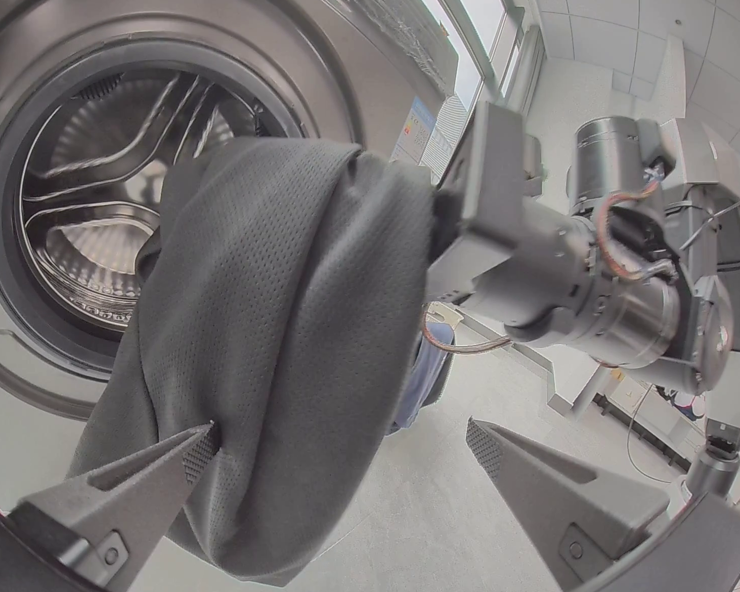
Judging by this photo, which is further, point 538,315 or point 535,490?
point 538,315

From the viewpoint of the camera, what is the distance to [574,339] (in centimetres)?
10.7

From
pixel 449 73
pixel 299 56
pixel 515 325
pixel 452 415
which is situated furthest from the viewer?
pixel 452 415

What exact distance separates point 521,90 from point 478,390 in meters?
2.304

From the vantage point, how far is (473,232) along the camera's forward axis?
0.065 metres

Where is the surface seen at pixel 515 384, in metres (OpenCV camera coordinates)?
(0.973, 0.577, 1.598)

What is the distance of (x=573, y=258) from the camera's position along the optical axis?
3.48 inches

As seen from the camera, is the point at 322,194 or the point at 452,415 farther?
the point at 452,415

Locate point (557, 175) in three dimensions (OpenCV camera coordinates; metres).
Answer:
(1.594, -0.989, 1.860)

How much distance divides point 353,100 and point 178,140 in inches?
12.78

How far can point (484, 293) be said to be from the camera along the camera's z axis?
102mm

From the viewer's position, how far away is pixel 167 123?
1.015 ft

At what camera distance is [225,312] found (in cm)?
8.1

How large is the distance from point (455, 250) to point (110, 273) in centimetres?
55.4

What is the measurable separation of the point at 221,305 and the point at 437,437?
91.7 centimetres

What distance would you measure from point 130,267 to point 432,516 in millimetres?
853

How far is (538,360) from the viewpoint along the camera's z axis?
2.274 metres

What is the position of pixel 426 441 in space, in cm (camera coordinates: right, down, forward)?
(18.8, 46.5, 77.7)

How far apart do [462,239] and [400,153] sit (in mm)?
321

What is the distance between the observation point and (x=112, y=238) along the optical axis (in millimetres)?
327

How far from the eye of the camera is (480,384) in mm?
1382

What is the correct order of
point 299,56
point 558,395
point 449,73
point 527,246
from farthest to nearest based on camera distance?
point 558,395 > point 449,73 > point 299,56 > point 527,246

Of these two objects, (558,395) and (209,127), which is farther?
(558,395)
